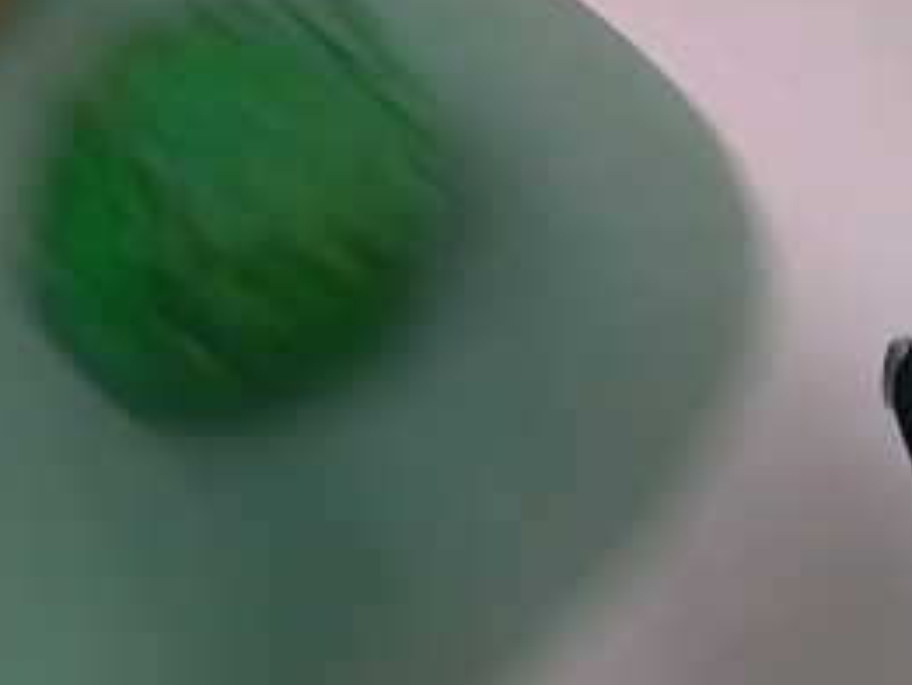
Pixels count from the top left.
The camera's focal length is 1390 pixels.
Width-wise, the green ball comes in at 5.8 cm.
